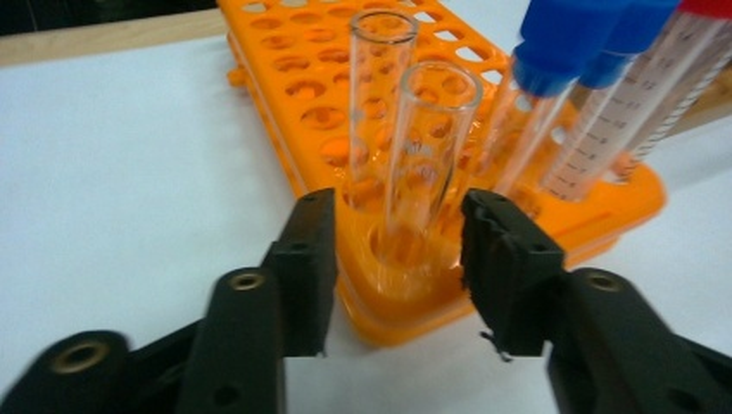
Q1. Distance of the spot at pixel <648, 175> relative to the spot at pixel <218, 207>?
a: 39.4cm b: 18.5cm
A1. b

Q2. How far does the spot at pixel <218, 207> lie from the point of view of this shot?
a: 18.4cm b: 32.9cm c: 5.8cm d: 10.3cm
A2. a

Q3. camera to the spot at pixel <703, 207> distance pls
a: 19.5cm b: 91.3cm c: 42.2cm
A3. a

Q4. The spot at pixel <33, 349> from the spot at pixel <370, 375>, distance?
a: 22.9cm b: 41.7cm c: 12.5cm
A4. c

